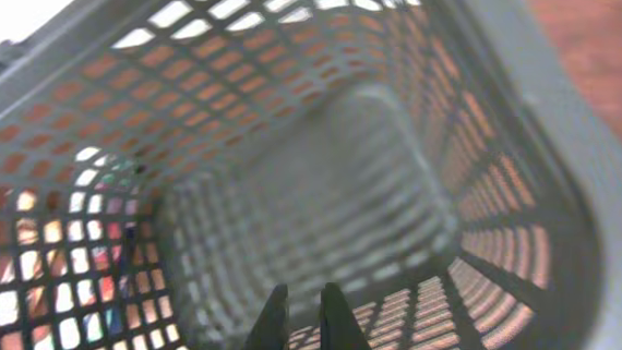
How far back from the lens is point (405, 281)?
36.6 cm
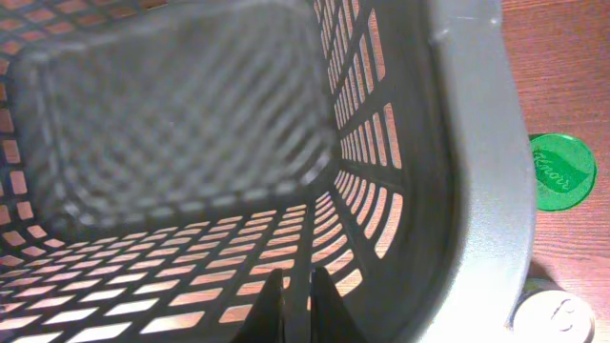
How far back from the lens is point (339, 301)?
7.2 cm
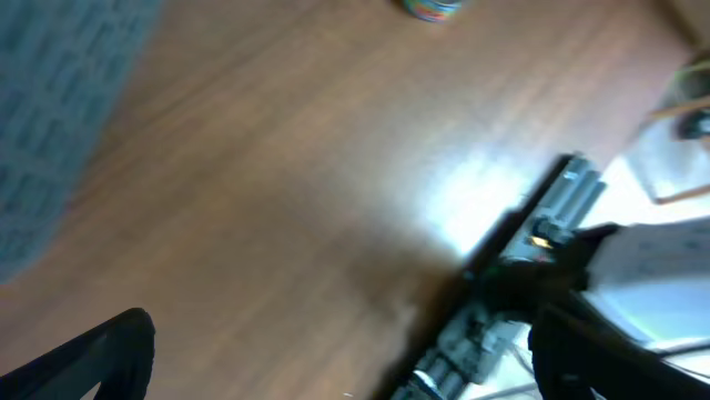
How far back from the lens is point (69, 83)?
22.6 cm
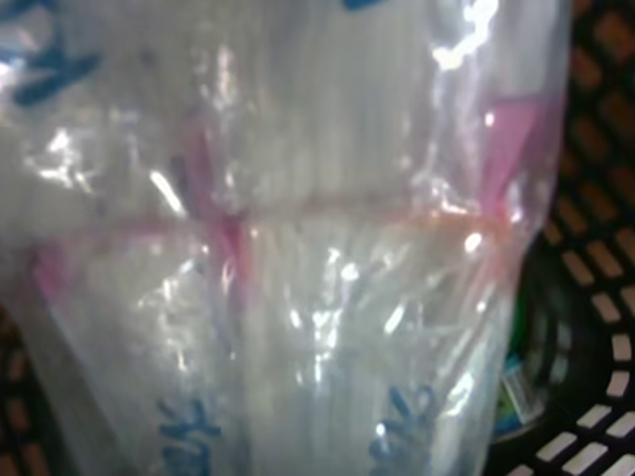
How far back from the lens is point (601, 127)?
24.4 cm
